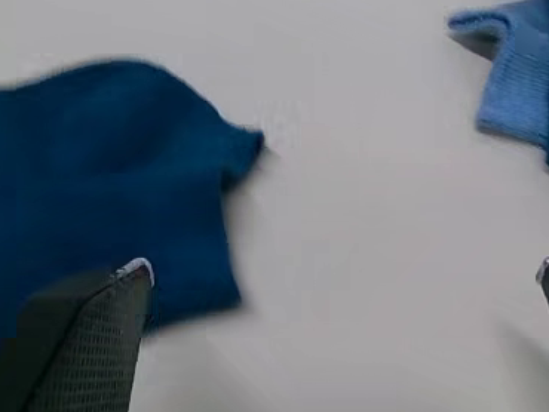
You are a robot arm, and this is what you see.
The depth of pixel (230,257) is 0.141 m.
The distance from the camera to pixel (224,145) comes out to 0.165 m.
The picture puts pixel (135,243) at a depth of 0.143 m.
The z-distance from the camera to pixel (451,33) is 0.207 m.
